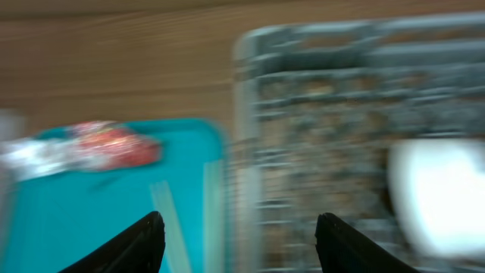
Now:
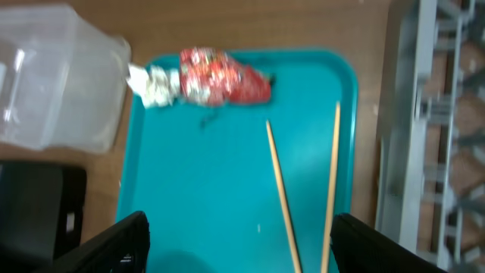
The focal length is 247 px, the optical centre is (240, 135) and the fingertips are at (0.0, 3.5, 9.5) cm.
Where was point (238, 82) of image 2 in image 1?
[126, 148]
